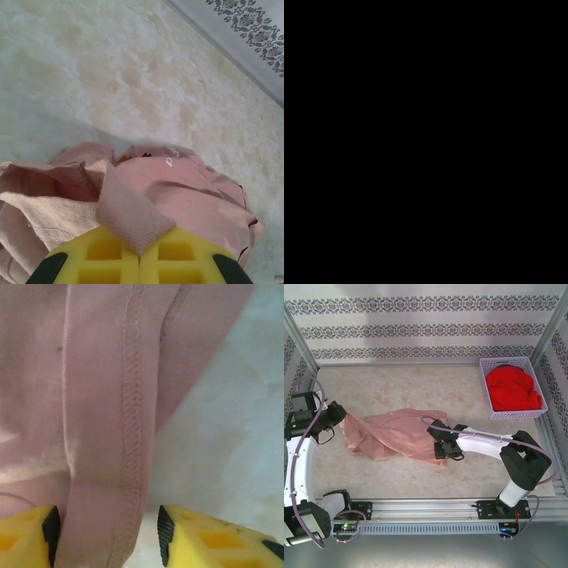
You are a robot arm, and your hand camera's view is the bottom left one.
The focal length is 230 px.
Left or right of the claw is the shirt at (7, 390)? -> left
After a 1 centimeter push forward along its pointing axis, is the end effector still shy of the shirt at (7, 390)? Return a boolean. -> true
